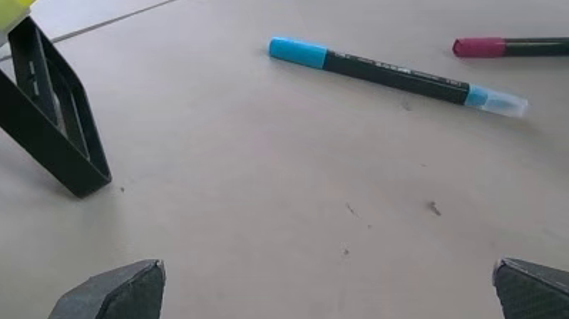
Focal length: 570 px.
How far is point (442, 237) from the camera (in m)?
0.227
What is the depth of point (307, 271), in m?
0.205
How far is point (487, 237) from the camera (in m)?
0.230
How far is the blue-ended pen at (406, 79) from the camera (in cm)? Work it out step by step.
Physical span: about 13.6 cm
Endpoints: (270, 45), (525, 109)
Span in pixels = sqrt((525 - 270)^2 + (109 - 45)^2) = 263 px
Depth = focal length * physical span / span in pixels = 570 * 13.6 / 263 = 29.5 cm
